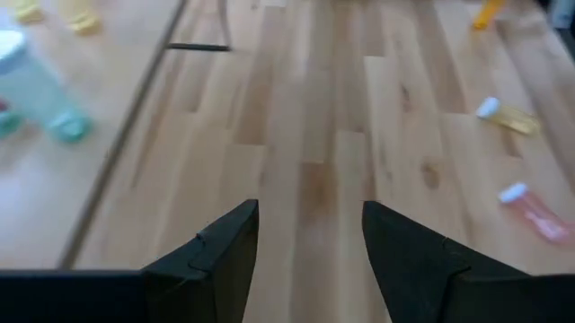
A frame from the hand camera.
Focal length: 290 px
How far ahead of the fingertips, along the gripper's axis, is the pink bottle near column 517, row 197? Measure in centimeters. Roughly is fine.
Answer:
About 18 cm.
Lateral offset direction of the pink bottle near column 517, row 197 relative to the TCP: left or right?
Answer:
Should be right.
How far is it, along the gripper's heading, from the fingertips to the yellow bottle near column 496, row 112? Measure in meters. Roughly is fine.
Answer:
0.29 m or so.
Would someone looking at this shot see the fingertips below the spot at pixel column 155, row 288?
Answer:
No.
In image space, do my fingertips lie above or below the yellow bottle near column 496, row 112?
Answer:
The fingertips appear below the yellow bottle near column 496, row 112 in the picture.
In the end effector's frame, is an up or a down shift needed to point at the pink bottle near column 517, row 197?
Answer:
You'd move down.
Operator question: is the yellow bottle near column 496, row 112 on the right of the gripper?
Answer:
Yes.
